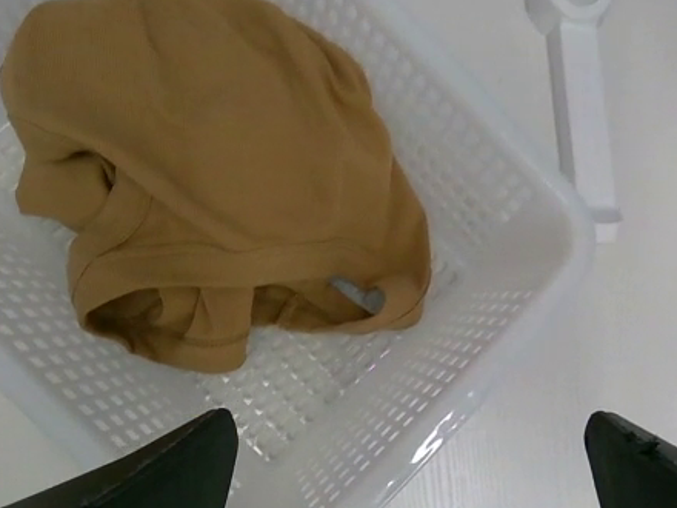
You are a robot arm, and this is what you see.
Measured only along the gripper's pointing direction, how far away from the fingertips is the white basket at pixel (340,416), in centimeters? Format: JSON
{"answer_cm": 12.4}
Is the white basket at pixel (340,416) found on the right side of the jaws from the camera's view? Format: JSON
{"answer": false}
